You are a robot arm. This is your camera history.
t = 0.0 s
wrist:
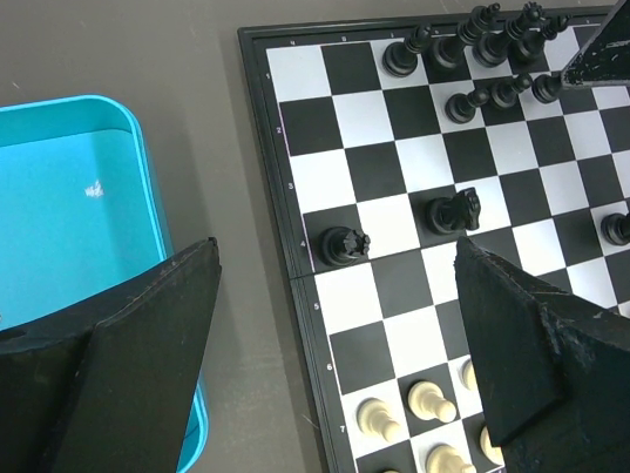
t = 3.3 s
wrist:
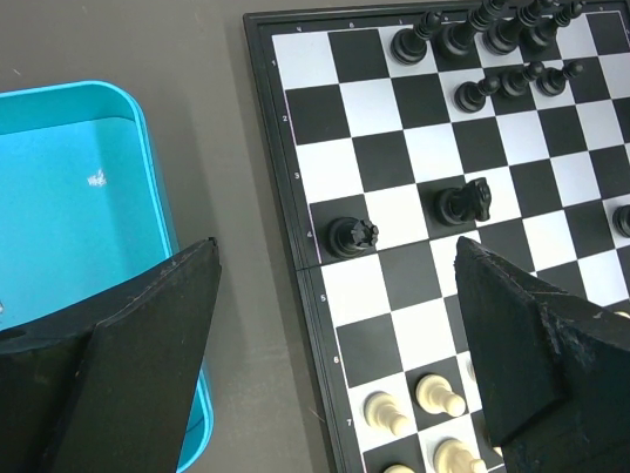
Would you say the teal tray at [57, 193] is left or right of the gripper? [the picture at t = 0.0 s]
Left.
